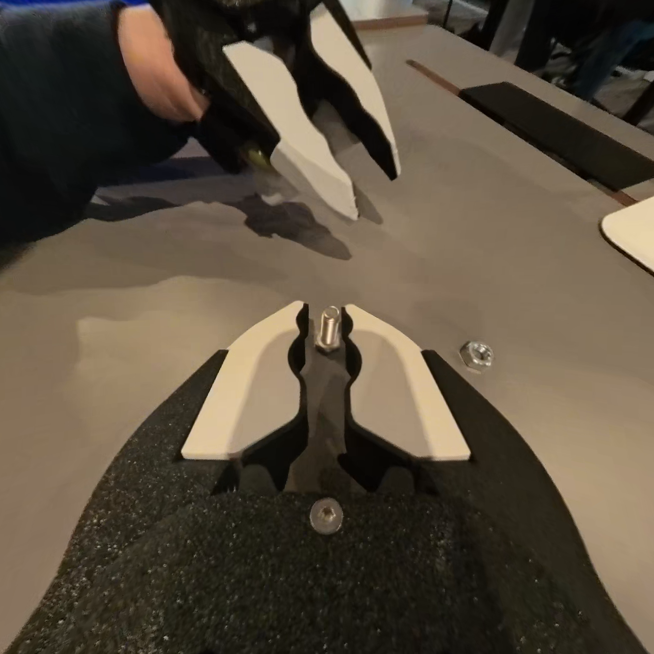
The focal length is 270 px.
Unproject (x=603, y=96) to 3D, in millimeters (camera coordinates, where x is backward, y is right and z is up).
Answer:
(-2186, 2200, 1836)

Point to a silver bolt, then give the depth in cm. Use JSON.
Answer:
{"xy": [329, 329], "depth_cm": 15.4}

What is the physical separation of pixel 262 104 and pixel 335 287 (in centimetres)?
11.2

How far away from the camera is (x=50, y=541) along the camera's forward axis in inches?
4.81

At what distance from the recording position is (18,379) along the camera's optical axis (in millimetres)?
158

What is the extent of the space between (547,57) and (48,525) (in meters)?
2.716

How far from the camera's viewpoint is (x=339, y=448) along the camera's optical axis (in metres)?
0.148

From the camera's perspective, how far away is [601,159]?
1.041 ft

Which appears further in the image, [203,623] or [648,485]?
[648,485]

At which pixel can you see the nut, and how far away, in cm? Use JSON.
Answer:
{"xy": [476, 355], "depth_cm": 18.0}

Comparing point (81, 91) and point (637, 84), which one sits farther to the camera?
point (637, 84)

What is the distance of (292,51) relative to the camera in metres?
0.156

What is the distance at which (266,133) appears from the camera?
0.126 metres

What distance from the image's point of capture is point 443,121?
1.138 feet

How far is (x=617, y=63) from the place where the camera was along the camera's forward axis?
1.354 metres

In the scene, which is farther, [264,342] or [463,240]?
[463,240]

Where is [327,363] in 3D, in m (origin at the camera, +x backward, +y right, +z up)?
(-0.172, 0.001, -0.023)

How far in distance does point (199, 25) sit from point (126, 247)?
0.514ft

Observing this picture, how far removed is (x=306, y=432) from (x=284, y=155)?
0.125 meters
